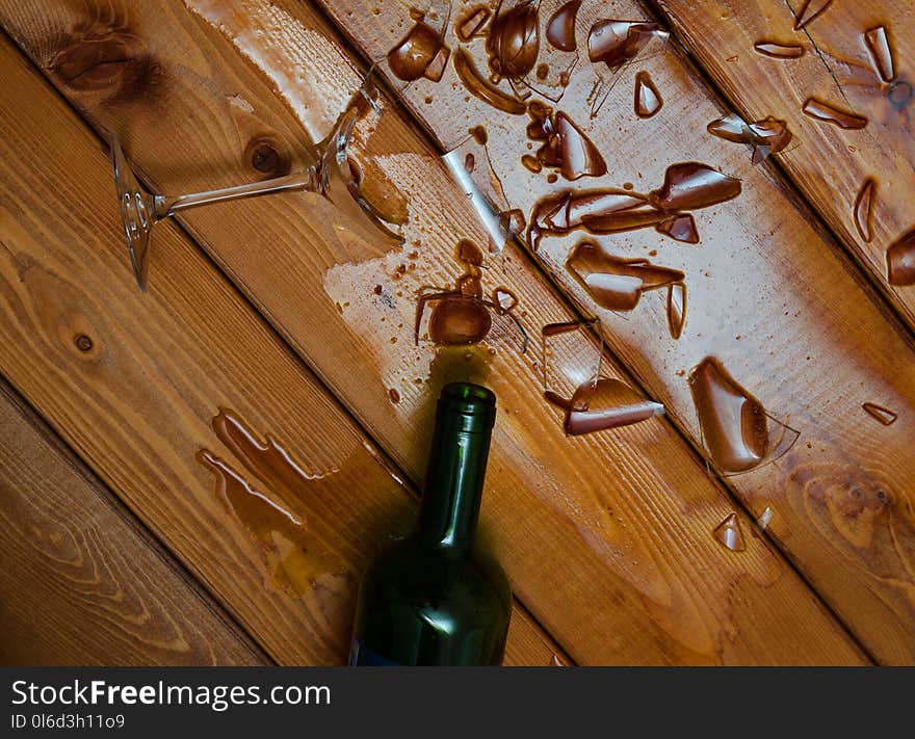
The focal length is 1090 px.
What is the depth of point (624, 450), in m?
0.560
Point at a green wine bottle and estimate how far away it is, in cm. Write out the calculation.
Location: (441, 557)
Endpoints: (418, 663), (474, 385)
Size in pixels = sqrt((474 - 418)^2 + (663 - 385)^2) = 284 px
True size ≈ 13.2 cm
Distance from the camera = focal length * true size / size in pixels = 1090 * 13.2 / 284 = 50.7 cm
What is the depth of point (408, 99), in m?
0.531
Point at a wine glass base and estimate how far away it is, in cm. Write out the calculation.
Location: (133, 212)
Endpoints: (112, 133), (146, 289)
Size in pixels = sqrt((146 - 112)^2 + (289 - 133)^2) = 160 px
True size ≈ 7.8 cm
Distance from the camera = focal length * true size / size in pixels = 1090 * 7.8 / 160 = 53.1 cm
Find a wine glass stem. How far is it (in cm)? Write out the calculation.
Location: (238, 192)
Endpoints: (157, 207), (315, 178)
Size in pixels = sqrt((315 - 157)^2 + (207 - 178)^2) = 161 px
True size ≈ 7.8 cm
Distance from the camera = focal length * true size / size in pixels = 1090 * 7.8 / 161 = 52.8 cm
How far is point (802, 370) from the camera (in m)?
0.552
